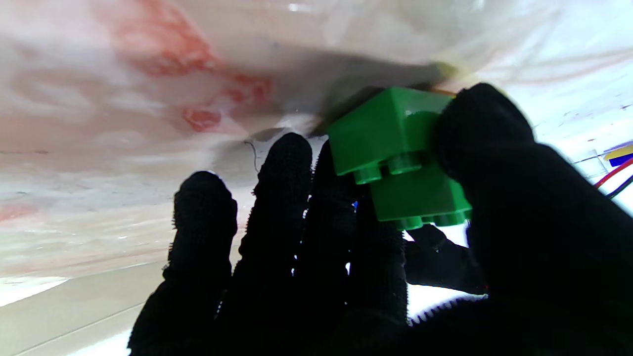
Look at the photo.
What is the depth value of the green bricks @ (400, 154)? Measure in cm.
8 centimeters
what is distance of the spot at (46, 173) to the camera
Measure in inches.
3 inches
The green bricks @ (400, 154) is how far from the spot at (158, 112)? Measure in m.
0.07 meters
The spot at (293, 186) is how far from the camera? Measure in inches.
4 inches
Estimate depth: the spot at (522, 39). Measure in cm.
8 centimeters
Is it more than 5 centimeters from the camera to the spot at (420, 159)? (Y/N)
Y
